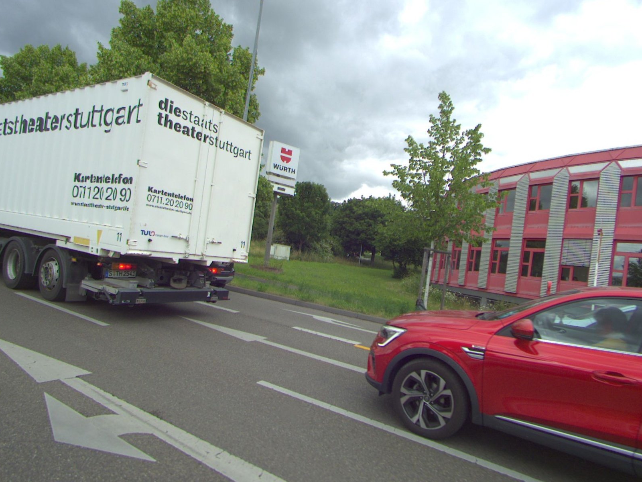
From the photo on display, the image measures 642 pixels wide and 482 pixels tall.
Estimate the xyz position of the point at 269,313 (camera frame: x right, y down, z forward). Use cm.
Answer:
(-120, 162, 918)

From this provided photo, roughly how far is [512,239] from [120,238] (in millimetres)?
20889

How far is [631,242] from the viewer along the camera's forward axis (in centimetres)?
1706

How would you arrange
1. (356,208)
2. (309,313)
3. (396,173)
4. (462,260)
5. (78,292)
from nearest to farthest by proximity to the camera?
(78,292)
(309,313)
(396,173)
(462,260)
(356,208)

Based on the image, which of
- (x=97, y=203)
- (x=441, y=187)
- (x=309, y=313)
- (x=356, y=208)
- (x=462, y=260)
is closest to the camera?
(x=97, y=203)

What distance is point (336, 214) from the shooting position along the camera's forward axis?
61849 millimetres

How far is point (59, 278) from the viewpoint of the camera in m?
7.03

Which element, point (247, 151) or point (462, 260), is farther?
point (462, 260)

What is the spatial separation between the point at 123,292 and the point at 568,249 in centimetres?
1978

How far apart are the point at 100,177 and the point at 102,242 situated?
3.27ft

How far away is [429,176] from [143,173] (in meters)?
8.14

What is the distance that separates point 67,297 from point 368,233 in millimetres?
49533

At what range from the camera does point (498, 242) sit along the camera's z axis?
23462mm

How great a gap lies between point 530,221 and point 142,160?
20561 mm

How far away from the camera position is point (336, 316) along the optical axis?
33.2 feet

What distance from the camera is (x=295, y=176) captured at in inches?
1099

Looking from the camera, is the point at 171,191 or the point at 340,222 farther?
the point at 340,222

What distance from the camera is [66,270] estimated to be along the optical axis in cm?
688

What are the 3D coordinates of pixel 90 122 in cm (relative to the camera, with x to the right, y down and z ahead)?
(-381, -188, 664)

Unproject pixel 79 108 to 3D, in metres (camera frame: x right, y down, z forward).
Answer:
(-4.16, -2.19, 6.91)

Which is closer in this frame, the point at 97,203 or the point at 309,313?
the point at 97,203

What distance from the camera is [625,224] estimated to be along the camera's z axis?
17.3 m

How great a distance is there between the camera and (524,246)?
21.2 meters
